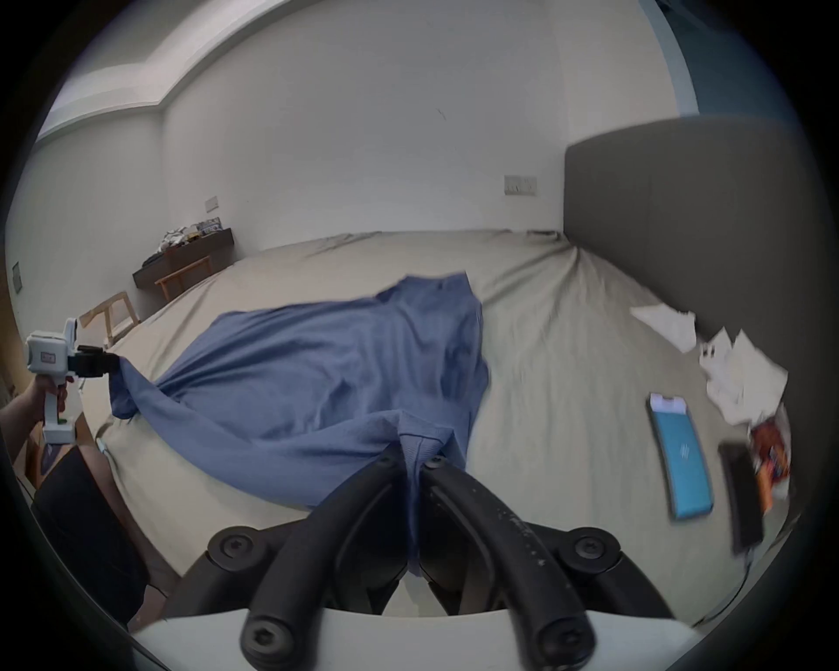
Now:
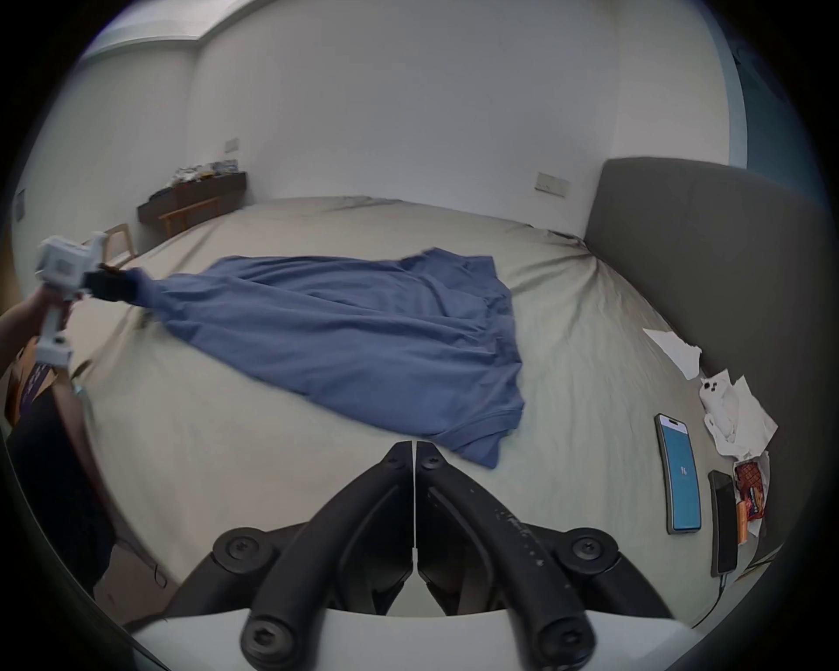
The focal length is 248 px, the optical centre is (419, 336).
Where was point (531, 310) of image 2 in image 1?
[506, 318]
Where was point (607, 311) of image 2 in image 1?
[588, 301]
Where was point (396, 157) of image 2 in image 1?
[368, 189]
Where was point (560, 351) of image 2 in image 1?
[537, 354]
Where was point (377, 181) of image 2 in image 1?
[355, 216]
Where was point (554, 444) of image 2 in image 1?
[530, 446]
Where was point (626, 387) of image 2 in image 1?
[611, 374]
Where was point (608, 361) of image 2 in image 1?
[589, 353]
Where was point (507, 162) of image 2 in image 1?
[474, 172]
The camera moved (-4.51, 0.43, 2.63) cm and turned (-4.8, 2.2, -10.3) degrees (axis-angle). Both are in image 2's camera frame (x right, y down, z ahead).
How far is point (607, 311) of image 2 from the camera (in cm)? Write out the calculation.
Same point in image 1: (588, 301)
Lens distortion: too large to triangulate
Estimated depth ≈ 42.6 cm
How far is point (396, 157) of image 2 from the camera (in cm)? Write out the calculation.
Same point in image 1: (368, 189)
Lens distortion: too large to triangulate
Estimated depth ≈ 107.6 cm
